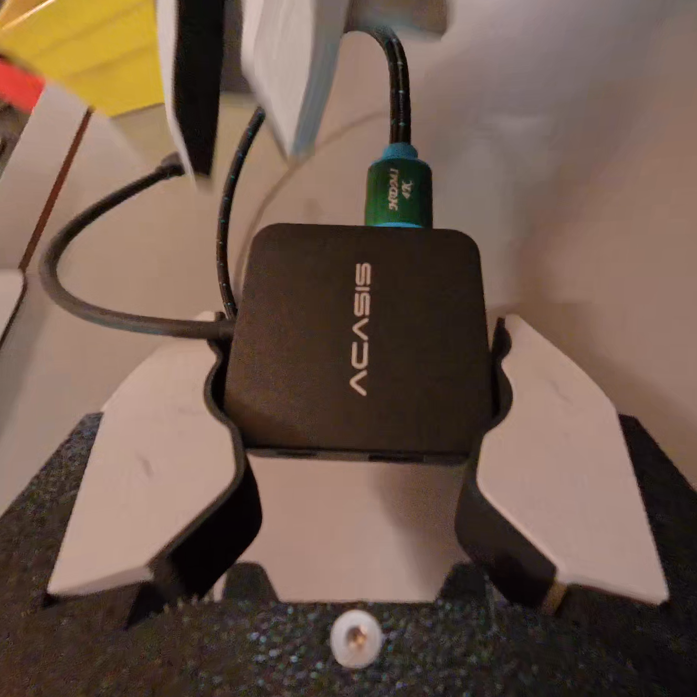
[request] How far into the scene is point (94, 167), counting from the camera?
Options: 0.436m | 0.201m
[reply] 0.436m
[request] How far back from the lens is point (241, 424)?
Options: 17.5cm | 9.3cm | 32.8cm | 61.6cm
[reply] 9.3cm
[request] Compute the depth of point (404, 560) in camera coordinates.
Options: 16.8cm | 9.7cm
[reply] 16.8cm
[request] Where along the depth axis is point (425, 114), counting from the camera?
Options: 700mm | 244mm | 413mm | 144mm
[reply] 244mm
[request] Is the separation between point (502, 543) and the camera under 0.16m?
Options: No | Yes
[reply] Yes
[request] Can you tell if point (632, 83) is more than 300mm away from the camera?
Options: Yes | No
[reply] No
